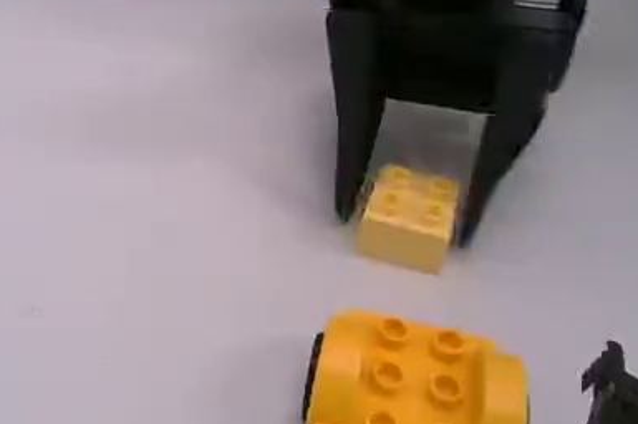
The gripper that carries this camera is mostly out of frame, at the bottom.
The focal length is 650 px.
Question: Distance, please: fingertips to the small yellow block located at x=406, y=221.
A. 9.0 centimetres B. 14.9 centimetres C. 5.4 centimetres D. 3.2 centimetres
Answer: B

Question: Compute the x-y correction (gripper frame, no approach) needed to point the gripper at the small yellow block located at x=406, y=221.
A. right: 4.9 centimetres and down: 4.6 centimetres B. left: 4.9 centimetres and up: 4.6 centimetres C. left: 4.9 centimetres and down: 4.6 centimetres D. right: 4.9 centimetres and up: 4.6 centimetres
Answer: A

